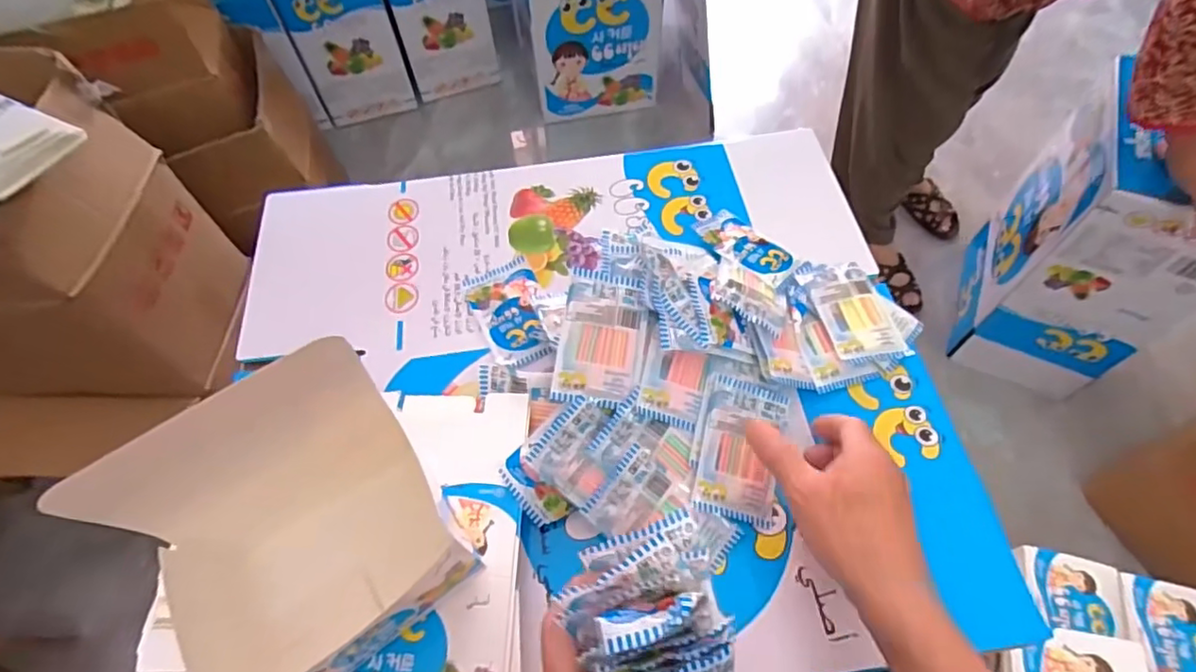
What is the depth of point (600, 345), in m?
0.46
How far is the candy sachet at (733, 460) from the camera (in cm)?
46.3
